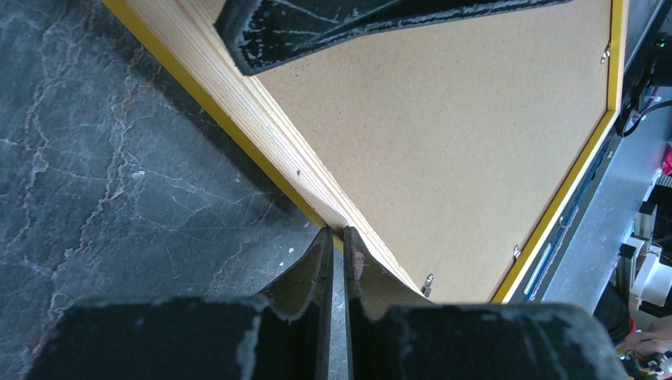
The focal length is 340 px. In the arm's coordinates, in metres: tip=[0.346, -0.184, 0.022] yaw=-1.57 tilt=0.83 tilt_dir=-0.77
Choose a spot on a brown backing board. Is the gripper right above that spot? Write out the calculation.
Brown backing board: pixel (446, 112)
Where the gripper would land: (318, 223)
Error right in the picture ~ 0.087 m
Error up in the picture ~ 0.045 m
Picture right, in the arm's axes = (cos(yaw), sin(yaw)) = (cos(-1.57), sin(-1.57)) = (0.001, -1.000)
Picture up, in the arm's axes = (-sin(yaw), cos(yaw)) = (1.000, 0.001)
Move = error right * picture right + error up * picture up = 0.087 * (0.001, -1.000) + 0.045 * (1.000, 0.001) = (0.045, -0.087) m
New position = tip + move = (0.346, -0.184) + (0.045, -0.087) = (0.391, -0.271) m
Distance to move = sqrt(0.045**2 + (-0.087)**2) = 0.098 m
Lined up (within 0.02 m)? 0.098 >= 0.02, so no
